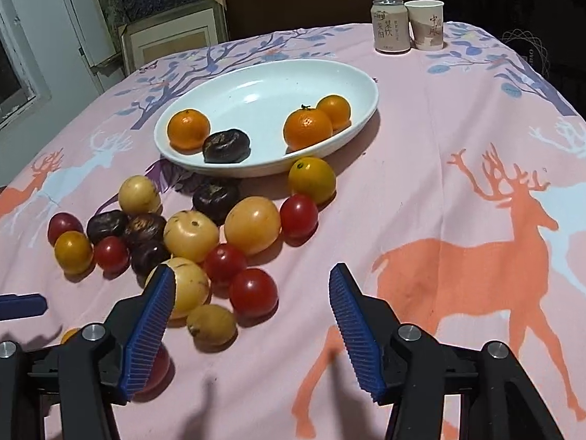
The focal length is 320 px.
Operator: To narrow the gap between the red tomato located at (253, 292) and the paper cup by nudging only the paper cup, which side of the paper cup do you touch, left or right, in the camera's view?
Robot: right
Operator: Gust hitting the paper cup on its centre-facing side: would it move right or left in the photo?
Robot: right
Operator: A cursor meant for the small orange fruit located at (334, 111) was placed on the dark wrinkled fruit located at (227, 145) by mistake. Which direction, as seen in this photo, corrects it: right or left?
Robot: right
